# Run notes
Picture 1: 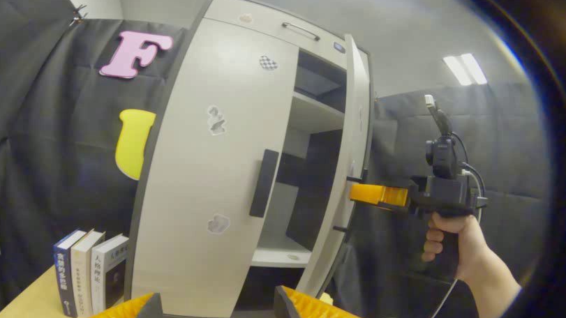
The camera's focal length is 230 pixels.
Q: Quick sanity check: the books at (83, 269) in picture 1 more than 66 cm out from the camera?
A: no
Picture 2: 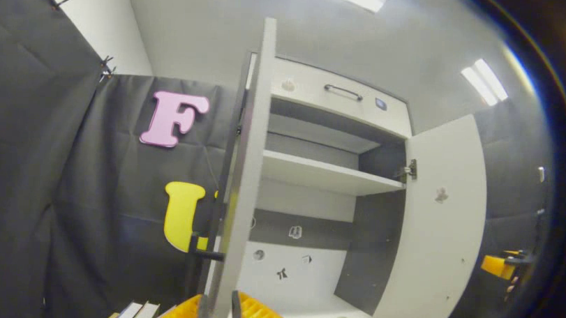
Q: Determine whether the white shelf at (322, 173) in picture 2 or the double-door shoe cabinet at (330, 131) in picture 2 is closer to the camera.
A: the white shelf
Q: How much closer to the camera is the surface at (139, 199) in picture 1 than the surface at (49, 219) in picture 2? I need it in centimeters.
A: 13.8 cm
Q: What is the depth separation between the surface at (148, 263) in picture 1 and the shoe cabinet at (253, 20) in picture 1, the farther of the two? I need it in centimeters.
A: 12.3 cm
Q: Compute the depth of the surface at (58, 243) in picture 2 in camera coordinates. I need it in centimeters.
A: 49.3 cm
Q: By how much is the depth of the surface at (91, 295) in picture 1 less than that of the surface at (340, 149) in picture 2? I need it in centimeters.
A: 45.4 cm
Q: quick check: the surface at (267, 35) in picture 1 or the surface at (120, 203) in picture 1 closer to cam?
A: the surface at (267, 35) in picture 1
